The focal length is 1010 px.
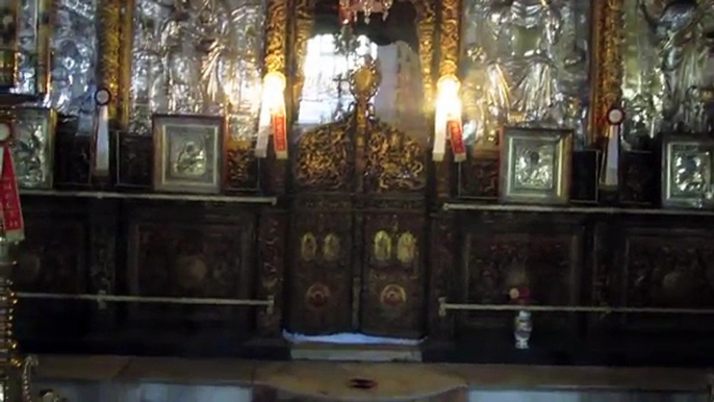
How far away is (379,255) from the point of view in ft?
21.7

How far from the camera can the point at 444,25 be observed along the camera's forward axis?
6.52 m

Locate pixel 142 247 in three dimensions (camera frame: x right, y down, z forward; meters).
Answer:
(-1.40, 0.30, 6.55)

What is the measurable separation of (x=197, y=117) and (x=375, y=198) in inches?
49.8

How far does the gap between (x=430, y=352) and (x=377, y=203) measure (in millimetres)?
1030

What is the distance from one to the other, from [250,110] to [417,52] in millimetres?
1199

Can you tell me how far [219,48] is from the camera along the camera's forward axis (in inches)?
260

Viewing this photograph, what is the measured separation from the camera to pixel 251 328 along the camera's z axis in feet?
21.6

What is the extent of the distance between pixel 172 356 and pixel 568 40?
3.29 meters

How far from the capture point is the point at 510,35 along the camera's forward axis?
6.68 metres

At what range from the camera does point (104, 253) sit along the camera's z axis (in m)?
6.46

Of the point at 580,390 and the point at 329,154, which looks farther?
the point at 329,154

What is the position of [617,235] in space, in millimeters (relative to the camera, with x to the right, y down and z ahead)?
(1712, 229, 6617)

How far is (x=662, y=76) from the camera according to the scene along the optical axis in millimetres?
6750

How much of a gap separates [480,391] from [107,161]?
2706mm

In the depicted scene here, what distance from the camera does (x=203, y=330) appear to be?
6.59m

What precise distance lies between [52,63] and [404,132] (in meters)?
2.35

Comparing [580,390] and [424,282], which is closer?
[580,390]

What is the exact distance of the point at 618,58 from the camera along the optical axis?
21.6ft

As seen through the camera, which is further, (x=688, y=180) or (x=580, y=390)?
(x=688, y=180)

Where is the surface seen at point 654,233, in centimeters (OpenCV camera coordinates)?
(197, 22, 668)
